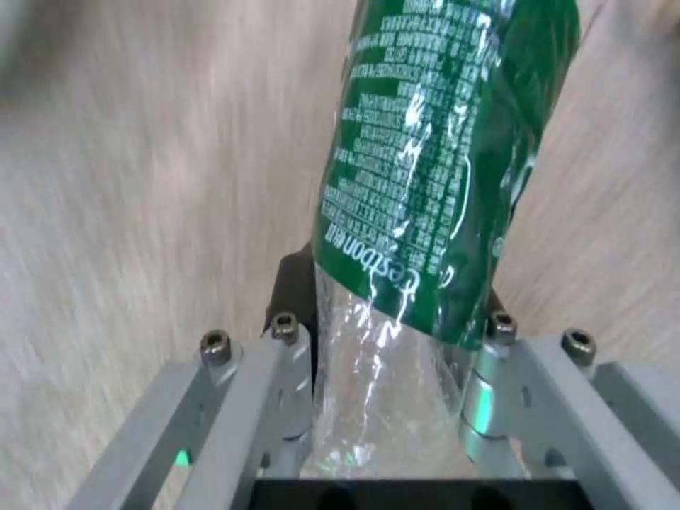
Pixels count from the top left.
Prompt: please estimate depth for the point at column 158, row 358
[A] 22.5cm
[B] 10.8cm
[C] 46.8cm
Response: A

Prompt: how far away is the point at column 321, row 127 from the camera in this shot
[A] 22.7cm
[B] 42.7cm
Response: A

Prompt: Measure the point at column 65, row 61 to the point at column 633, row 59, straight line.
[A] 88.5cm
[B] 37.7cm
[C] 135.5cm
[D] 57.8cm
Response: B

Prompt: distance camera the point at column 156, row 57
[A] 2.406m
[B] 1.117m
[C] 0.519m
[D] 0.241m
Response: D

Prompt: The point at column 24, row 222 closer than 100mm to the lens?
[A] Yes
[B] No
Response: B

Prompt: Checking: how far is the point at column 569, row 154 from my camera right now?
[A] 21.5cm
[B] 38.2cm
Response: A

